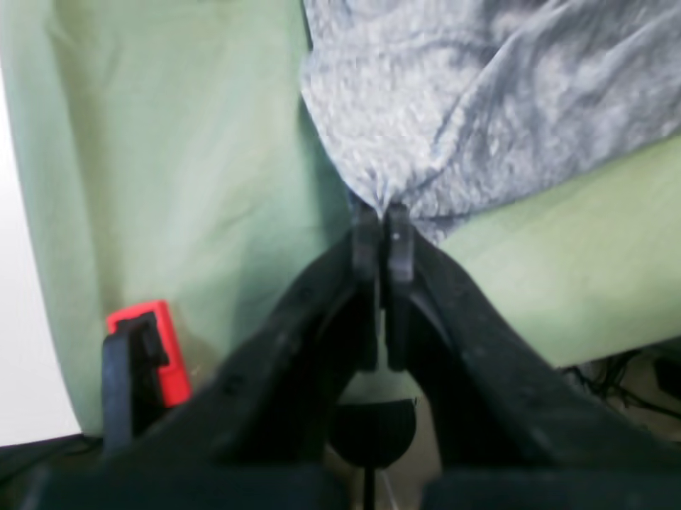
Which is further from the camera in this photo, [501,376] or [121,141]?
[121,141]

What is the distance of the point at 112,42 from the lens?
22.1 cm

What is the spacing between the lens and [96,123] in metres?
0.221

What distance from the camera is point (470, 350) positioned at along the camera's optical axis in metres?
0.064

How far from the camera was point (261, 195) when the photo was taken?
0.706 ft

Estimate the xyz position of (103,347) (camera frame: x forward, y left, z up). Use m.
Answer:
(0.191, 0.108, -0.043)

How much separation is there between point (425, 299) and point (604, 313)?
174 millimetres

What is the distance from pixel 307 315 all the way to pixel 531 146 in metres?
0.154

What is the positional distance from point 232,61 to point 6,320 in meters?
0.198

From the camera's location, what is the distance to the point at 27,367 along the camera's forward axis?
9.54 inches

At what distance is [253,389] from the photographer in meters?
0.063

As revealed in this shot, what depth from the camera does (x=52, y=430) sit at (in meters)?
0.239

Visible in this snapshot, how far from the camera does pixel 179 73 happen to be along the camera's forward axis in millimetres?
219

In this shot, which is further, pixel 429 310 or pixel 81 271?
pixel 81 271

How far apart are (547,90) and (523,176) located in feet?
0.136

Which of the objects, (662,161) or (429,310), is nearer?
(429,310)

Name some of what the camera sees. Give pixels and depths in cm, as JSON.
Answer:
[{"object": "orange clamp", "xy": [151, 353], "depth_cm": 20.2}]

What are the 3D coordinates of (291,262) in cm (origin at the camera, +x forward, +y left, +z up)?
(21.2, 2.5, -0.4)
